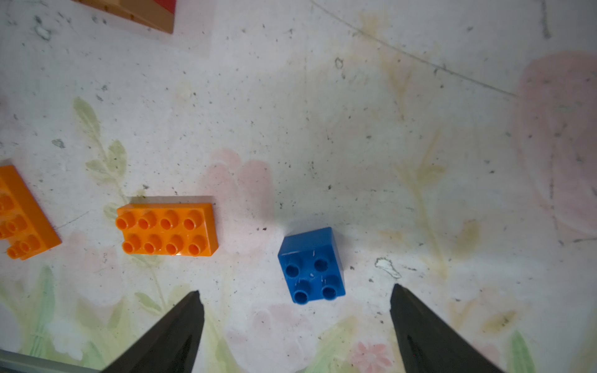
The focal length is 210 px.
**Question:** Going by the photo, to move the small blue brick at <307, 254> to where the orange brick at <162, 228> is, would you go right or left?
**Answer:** left

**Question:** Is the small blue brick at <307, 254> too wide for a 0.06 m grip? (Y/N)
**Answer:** N

